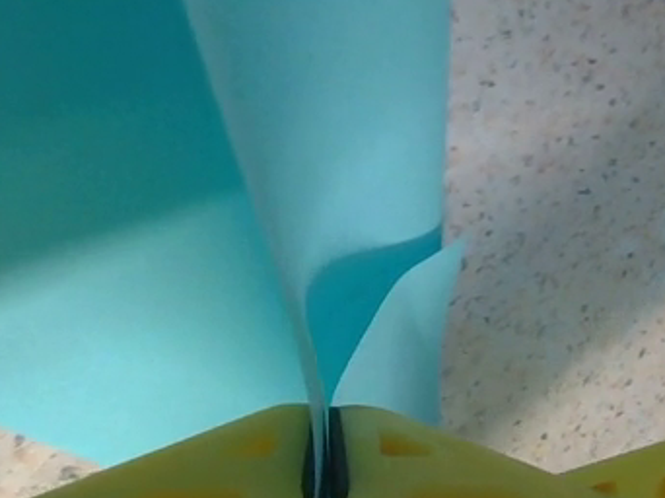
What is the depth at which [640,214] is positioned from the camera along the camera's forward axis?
20.9 cm

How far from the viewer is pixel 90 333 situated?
0.380 feet

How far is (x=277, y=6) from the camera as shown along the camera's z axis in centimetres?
11.4

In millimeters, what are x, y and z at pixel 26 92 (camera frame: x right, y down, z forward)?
(-40, -20, 95)

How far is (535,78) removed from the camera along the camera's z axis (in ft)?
0.520

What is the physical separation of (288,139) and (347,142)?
0.042 ft

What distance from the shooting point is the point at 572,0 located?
0.511 ft

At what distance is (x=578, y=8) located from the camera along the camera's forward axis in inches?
6.22

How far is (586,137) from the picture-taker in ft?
0.587

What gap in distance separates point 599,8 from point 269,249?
0.306 feet

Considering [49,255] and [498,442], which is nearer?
[49,255]

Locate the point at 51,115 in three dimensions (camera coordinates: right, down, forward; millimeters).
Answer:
(-37, -18, 98)

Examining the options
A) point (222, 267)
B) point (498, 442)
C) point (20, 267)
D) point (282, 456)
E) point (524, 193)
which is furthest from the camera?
point (498, 442)

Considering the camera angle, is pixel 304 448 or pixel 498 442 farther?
pixel 498 442

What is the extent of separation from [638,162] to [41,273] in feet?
0.504

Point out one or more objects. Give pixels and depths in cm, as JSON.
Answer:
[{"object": "light-blue paper", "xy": [86, 82], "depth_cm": 9.9}]

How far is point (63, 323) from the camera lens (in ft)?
0.369

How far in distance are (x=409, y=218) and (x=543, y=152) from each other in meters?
0.041
